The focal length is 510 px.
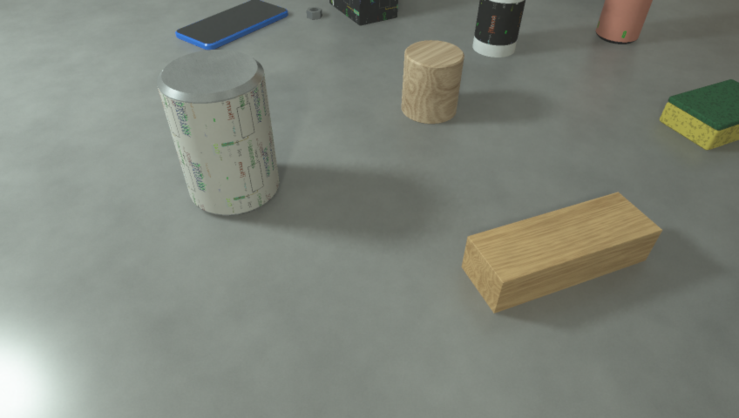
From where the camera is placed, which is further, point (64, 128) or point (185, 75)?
point (64, 128)

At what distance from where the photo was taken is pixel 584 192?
43.7cm

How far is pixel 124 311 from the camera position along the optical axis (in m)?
0.34

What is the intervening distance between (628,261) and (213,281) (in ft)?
0.98

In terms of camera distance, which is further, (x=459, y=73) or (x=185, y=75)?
(x=459, y=73)

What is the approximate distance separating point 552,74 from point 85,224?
0.51 meters

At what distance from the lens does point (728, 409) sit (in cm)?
29.4

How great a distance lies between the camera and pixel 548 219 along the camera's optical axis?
1.191 ft

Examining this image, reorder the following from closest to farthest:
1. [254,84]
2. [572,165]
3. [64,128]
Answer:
[254,84]
[572,165]
[64,128]

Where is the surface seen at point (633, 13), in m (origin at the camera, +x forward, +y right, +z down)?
(0.623, 0.322, -0.239)

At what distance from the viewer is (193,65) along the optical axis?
14.34 inches

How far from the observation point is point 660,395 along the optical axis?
0.30 metres

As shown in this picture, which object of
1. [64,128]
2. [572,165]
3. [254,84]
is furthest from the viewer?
[64,128]

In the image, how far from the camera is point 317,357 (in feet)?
1.04

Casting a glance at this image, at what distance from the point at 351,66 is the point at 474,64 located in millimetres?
147

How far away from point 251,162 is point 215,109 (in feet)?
0.17

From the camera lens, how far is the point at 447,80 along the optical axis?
1.575ft

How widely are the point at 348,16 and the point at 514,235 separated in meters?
0.47

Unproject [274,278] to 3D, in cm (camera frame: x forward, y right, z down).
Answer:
(36.2, -6.8, 4.9)

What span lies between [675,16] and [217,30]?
636 millimetres

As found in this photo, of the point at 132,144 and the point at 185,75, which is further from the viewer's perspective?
the point at 132,144

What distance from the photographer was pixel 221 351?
319 millimetres

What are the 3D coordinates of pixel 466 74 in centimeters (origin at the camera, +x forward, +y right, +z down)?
(59.0, 11.2, -15.6)
